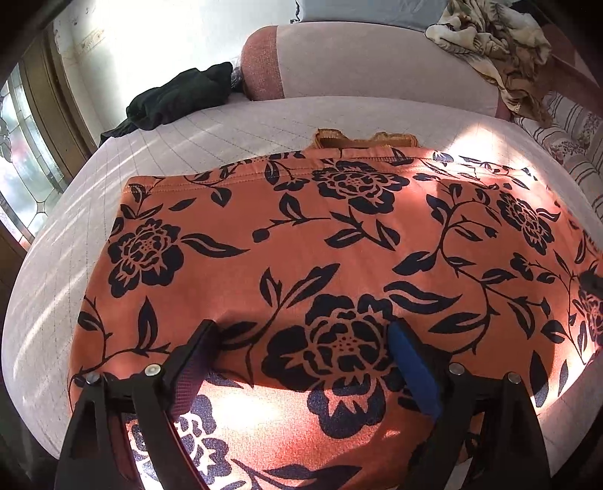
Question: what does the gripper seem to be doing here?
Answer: it looks like it's handling or folding a piece of fabric laid out flat.

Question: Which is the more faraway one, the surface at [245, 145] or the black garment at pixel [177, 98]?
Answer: The black garment at pixel [177, 98].

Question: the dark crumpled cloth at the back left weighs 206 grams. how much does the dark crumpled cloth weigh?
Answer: 206 grams

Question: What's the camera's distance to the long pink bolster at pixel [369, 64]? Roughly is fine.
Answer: 38 centimetres.

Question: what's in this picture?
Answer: a two-fingered gripper is over an orange fabric item with dark flowers, laid on a pale quilted surface with a cushion and some crumpled cloths behind it.

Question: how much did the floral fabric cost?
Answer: can't tell from the photo

